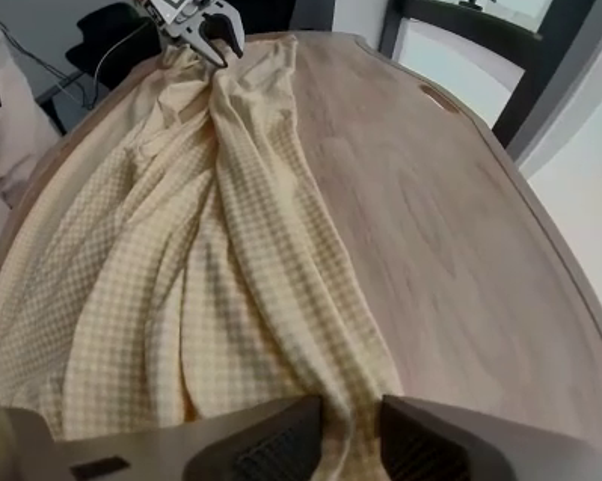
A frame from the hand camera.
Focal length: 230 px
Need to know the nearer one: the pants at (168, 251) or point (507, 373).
point (507, 373)
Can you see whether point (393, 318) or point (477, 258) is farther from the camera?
point (477, 258)
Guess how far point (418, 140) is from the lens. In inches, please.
9.4 in
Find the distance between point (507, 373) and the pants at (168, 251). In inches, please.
9.8 in
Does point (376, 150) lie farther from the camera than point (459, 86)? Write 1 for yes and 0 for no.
0
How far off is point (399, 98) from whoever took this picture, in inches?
12.5 in
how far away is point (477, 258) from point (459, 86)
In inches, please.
34.1 in
